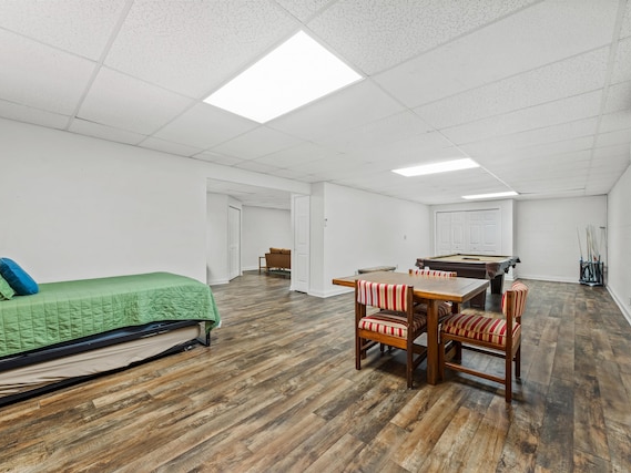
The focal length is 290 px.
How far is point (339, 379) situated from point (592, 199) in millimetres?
8530

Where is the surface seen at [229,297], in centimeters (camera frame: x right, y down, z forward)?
(-165, 117, 568)

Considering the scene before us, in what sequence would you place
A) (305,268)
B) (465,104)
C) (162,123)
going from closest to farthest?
1. (465,104)
2. (162,123)
3. (305,268)

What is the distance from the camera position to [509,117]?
255 centimetres

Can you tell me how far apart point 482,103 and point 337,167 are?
247cm

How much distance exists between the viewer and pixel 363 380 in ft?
7.83

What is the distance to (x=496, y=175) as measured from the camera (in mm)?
4915

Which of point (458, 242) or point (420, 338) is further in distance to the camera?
point (458, 242)

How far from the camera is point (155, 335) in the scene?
2836mm

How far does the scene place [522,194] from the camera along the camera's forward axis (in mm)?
6994

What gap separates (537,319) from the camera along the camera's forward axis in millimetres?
4020

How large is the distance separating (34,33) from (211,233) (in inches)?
235

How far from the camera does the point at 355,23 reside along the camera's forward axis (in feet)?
4.82

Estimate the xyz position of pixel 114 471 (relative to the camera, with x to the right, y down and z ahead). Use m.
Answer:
(-1.01, 1.18, 1.51)

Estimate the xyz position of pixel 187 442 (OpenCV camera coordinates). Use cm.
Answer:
(-73, 119, 171)

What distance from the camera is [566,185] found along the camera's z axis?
5731mm

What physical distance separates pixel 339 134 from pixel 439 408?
2.58 m

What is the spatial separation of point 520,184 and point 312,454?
6.24m

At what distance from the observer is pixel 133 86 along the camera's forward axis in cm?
219

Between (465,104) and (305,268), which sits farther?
(305,268)

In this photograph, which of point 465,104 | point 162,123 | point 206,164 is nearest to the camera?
point 465,104

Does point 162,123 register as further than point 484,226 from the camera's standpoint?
No

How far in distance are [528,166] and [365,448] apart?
4560mm
